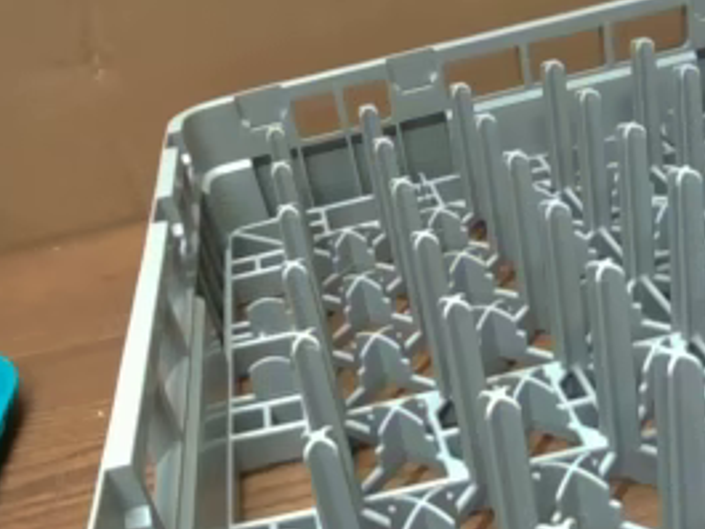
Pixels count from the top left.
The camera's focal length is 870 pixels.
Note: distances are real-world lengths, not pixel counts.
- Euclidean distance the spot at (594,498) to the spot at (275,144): 29.7 centimetres
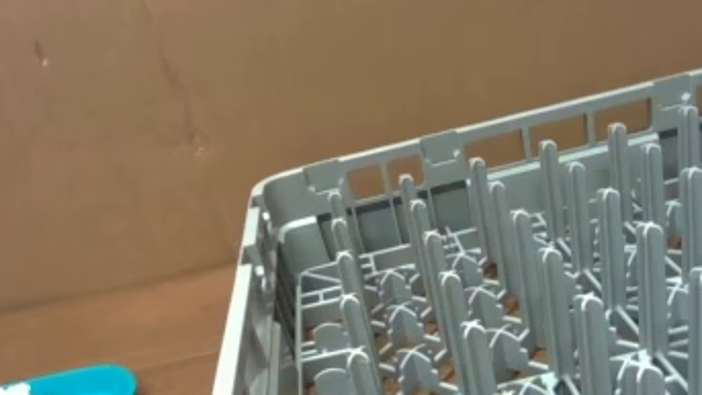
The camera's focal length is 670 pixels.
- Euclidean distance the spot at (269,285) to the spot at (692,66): 42.4 centimetres
